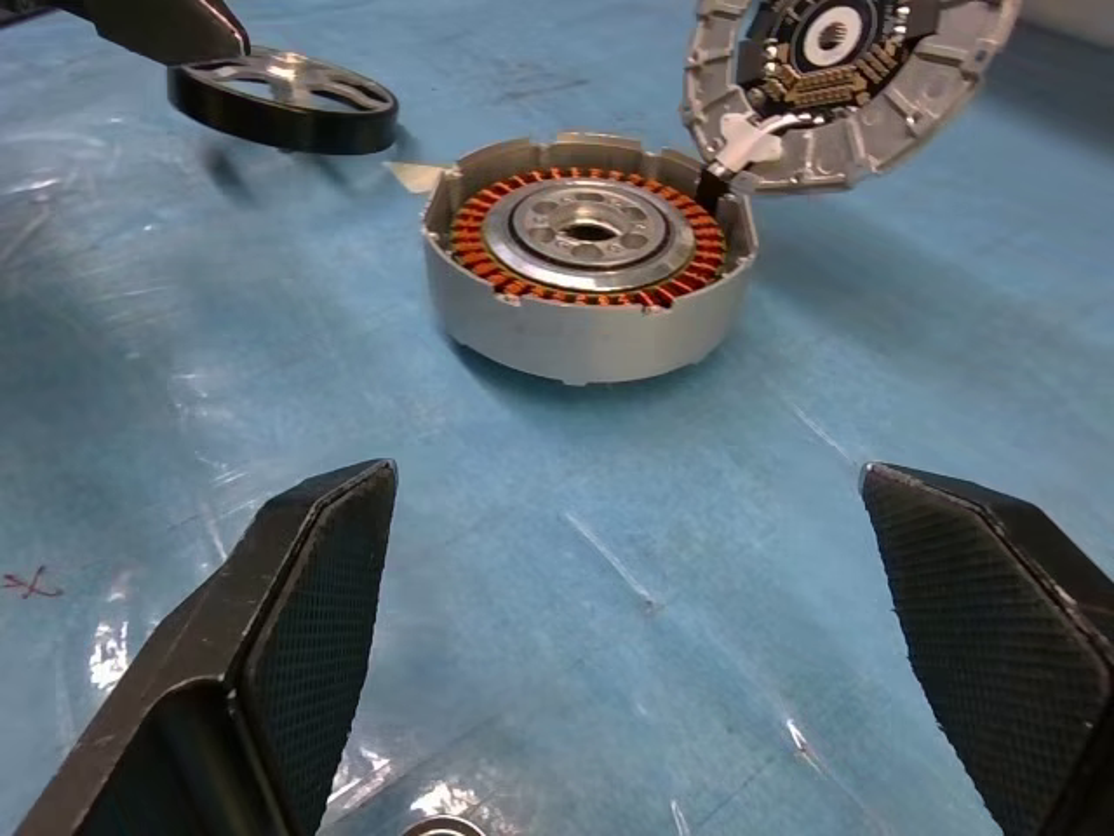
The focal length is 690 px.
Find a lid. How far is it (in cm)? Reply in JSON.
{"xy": [806, 103], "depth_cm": 19.2}
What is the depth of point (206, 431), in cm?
17.7
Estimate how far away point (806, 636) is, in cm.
14.6
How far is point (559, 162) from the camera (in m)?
0.220
